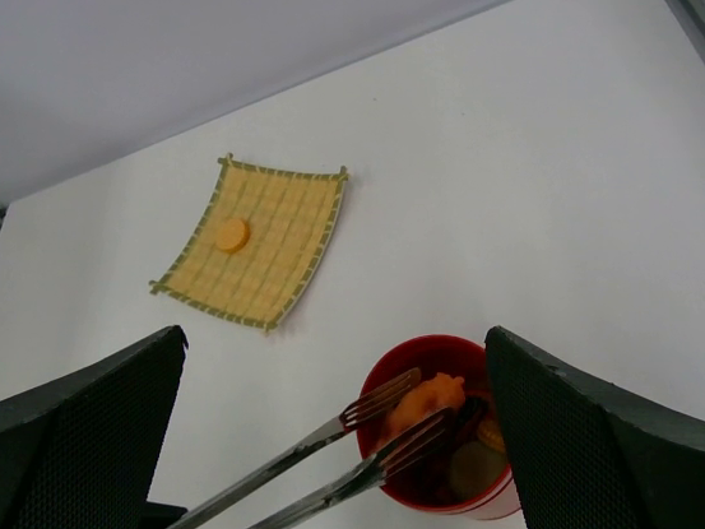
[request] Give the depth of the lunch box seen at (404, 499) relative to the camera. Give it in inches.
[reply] 11.8 in
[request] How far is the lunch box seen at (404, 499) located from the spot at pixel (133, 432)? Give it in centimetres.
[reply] 23.1 cm
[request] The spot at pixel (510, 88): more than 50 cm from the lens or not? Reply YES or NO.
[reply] YES
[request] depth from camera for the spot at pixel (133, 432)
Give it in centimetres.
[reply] 11.1 cm
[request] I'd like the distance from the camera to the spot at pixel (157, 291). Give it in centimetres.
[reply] 63.5 cm
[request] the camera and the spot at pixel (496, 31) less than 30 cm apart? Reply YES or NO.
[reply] NO
